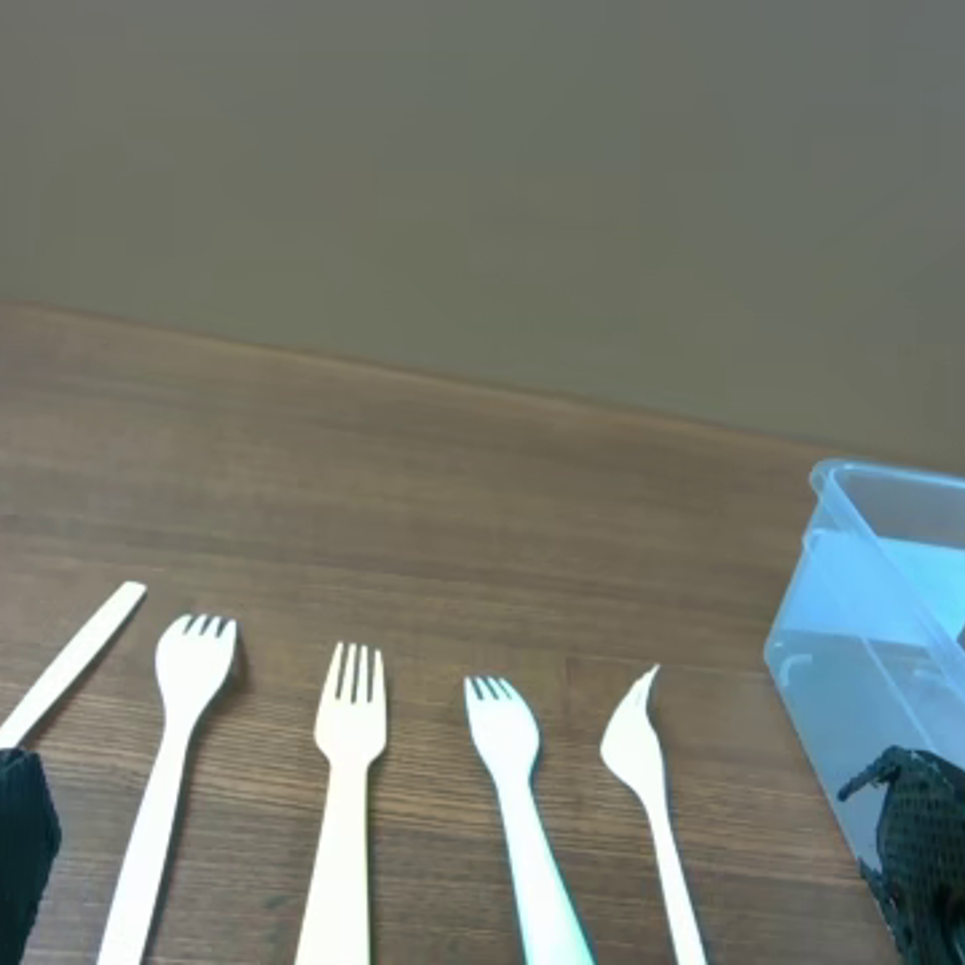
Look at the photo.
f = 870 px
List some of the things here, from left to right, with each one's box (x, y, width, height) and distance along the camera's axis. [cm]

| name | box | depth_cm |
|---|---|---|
| white plastic fork | [96, 617, 140, 348] | 32.4 |
| white plastic fork | [295, 643, 91, 322] | 33.0 |
| white plastic fork | [464, 678, 128, 287] | 33.1 |
| white plastic fork | [600, 665, 105, 300] | 34.1 |

